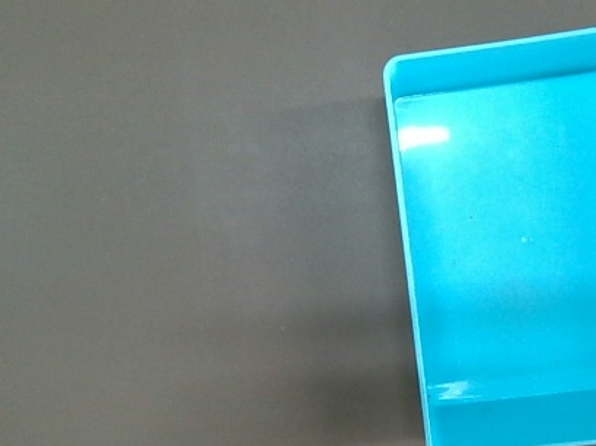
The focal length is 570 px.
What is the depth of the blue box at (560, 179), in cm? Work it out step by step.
Actual span: about 31.8 cm
Opposite edges: (545, 36), (590, 443)
Span in pixels = sqrt((590 - 545)^2 + (443 - 36)^2) = 409 px
Depth = focal length * actual span / span in pixels = 570 * 31.8 / 409 = 44.3 cm
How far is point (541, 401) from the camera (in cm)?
52.7
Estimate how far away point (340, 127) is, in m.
0.530
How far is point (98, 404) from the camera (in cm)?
57.3
